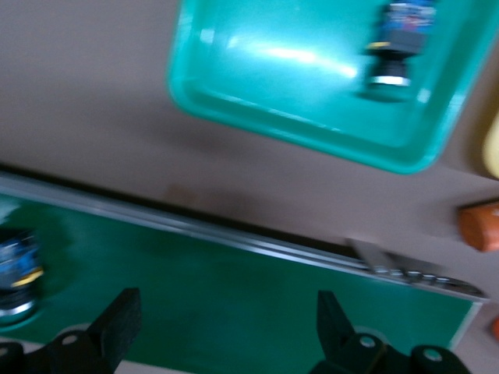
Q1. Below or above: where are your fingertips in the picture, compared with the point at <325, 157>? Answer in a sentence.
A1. The fingertips appear below the point at <325, 157> in the picture.

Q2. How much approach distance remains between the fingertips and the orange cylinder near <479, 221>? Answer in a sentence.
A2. Along where the gripper points, the separation between its tips and the orange cylinder near <479, 221> is 13.2 centimetres.

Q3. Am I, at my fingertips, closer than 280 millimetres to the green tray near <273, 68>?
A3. Yep

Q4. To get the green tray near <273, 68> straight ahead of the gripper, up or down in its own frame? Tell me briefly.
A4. It's up in the gripper's frame.

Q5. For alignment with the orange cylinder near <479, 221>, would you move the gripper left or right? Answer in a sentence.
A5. In the photo, the orange cylinder near <479, 221> is found to the right of the gripper.

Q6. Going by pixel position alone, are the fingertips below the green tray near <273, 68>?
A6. Yep.

